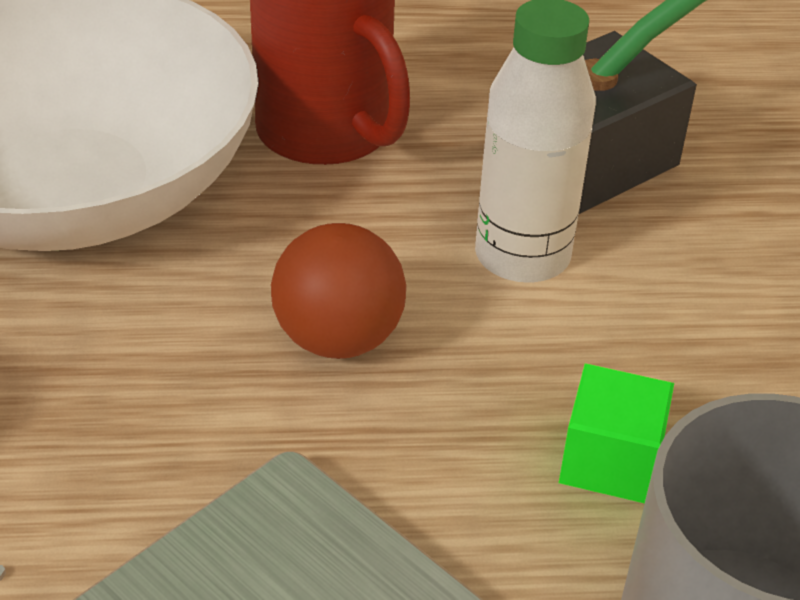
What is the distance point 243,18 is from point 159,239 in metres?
0.196

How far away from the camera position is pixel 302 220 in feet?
2.156

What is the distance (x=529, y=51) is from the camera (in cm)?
55.9

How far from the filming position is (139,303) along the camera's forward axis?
611mm

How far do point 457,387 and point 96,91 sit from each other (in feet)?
0.864

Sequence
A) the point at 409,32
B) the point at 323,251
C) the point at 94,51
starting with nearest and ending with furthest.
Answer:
the point at 323,251
the point at 94,51
the point at 409,32

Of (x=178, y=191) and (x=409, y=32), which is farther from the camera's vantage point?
(x=409, y=32)

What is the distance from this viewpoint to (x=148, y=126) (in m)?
0.697

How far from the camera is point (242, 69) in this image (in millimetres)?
662

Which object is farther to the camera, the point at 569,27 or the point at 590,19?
the point at 590,19

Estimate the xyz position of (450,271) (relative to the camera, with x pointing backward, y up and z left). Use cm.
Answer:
(-63.4, 1.3, -2.3)

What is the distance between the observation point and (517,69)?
1.866ft

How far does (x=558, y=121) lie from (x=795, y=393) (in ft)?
0.501

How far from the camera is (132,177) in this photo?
670mm

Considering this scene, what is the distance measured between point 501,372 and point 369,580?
12.9 cm

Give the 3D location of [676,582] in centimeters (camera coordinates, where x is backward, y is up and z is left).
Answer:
(-42.7, -8.7, -8.5)

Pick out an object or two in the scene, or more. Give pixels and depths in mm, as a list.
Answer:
- bottle (536, 145): 578 mm
- mug (328, 78): 655 mm

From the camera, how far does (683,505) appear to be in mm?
492
